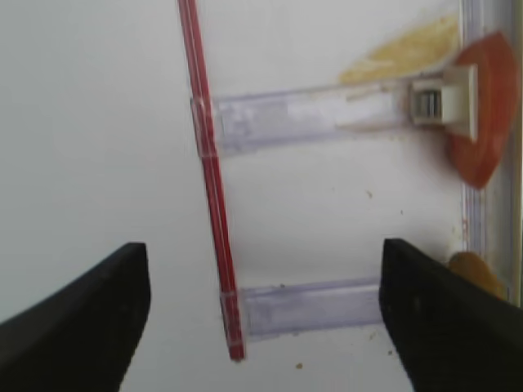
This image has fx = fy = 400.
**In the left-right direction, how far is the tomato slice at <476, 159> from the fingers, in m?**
Right: 0.111 m

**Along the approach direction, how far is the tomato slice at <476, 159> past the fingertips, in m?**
0.094 m

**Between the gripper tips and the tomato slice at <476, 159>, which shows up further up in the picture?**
The tomato slice at <476, 159>

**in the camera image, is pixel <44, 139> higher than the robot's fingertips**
Yes

